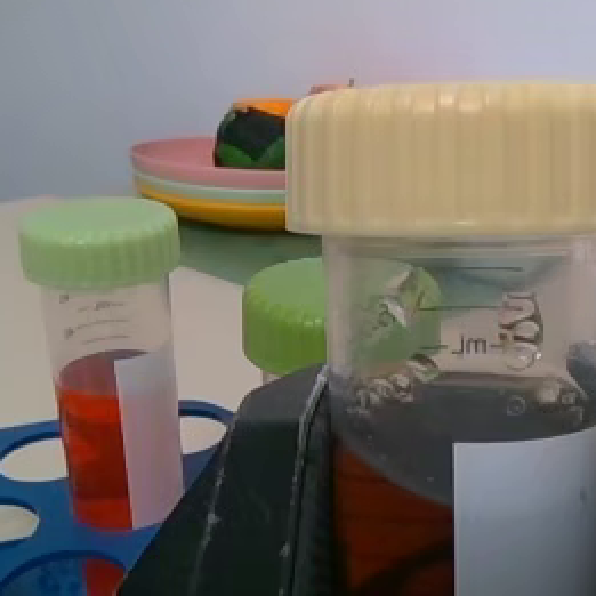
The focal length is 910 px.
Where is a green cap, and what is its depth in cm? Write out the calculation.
Position in the image: (83, 243)
Edge pixels: (21, 243), (179, 243)
Size in pixels = 179 - 21 = 158 px
Real size: about 3.3 cm
Distance from the camera = focal length * real size / size in pixels = 910 * 3.3 / 158 = 19.0 cm
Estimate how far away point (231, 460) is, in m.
0.073
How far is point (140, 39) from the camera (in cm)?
81.8
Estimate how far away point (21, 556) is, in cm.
20.1
